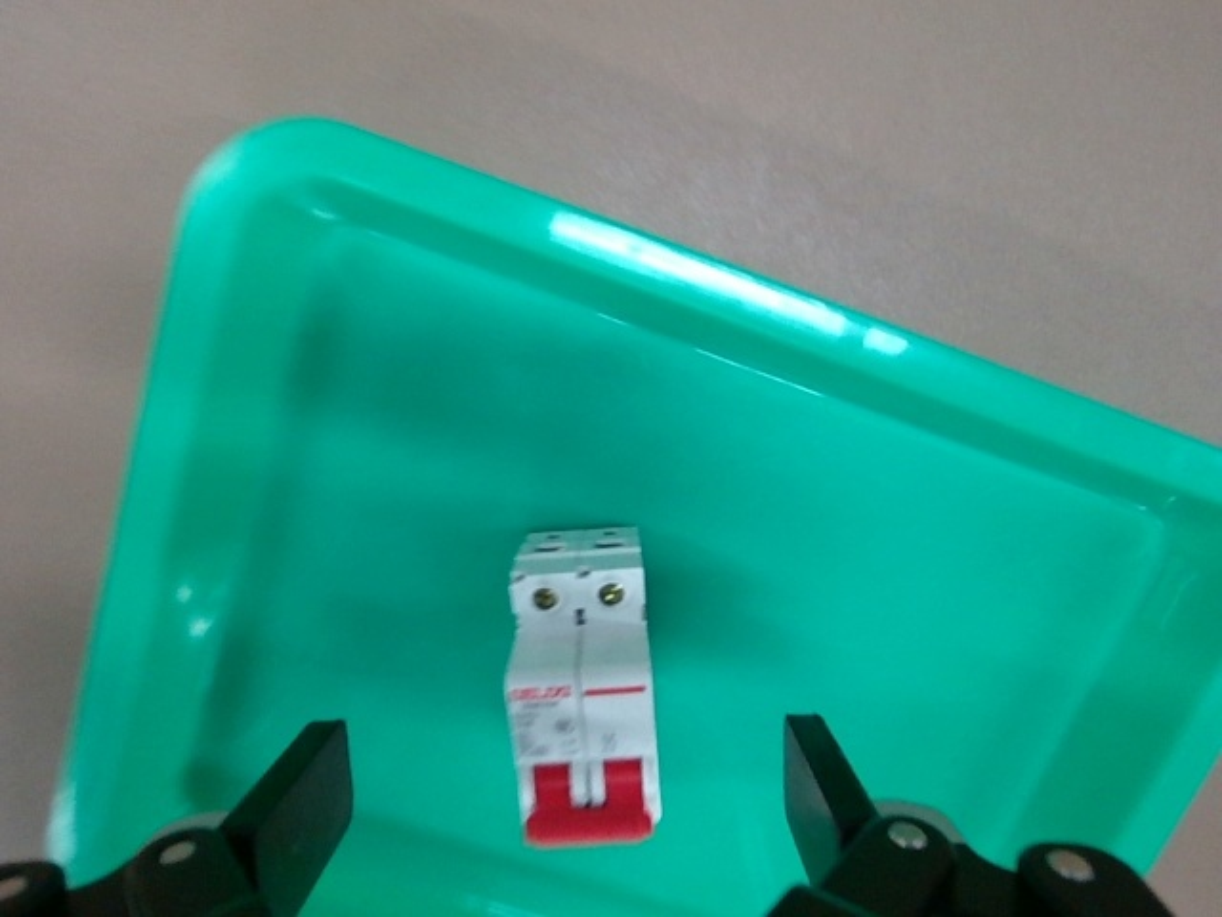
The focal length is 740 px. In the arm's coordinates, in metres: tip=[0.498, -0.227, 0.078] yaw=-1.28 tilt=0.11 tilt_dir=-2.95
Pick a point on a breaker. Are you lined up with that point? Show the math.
Breaker: pixel (583, 677)
Going straight down, the gripper lands at: (571, 689)
Gap right in the picture ≈ 0.003 m
Gap up in the picture ≈ 0.003 m
Picture right, in the arm's axes = (cos(yaw), sin(yaw)) = (cos(-1.28), sin(-1.28)) = (0.287, -0.958)
Picture up, in the arm's axes = (-sin(yaw), cos(yaw)) = (0.958, 0.287)
Move = gap right · picture right + gap up · picture up = 0.003 · (0.287, -0.958) + 0.003 · (0.958, 0.287) = (0.004, -0.002) m
New position = tip + move = (0.498, -0.227) + (0.004, -0.002) = (0.502, -0.229) m
Distance to move = √(0.004² + (-0.002)²) = 0.004 m
Lined up (within 0.02 m)? 0.004 < 0.02, so yes
